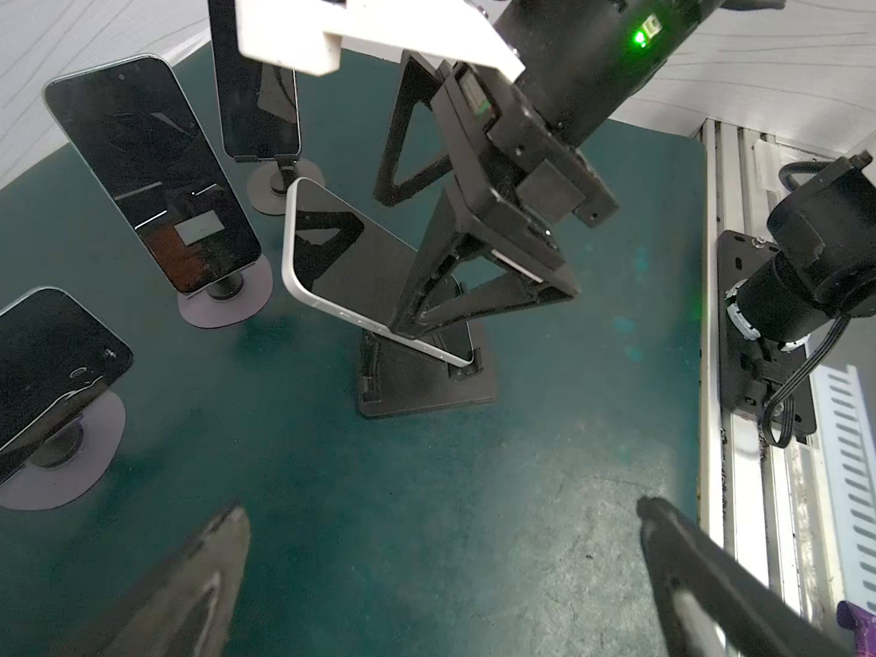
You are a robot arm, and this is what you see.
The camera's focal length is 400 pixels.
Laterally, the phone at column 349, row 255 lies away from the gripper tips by 4.9cm to the left.
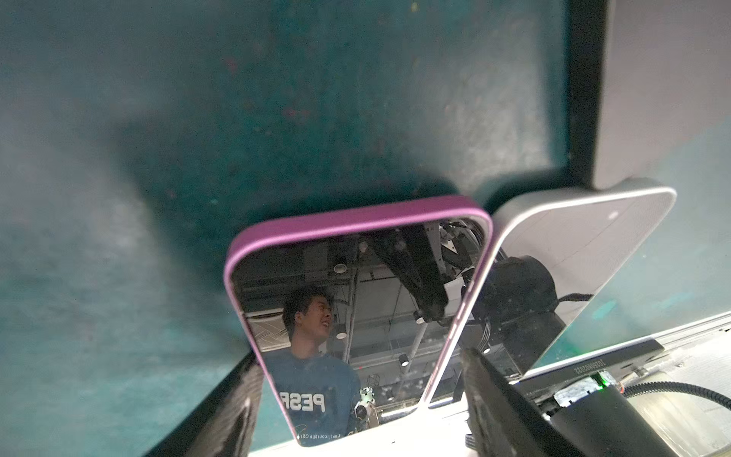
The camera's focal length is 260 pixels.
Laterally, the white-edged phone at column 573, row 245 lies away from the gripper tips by 7.8cm to the right.
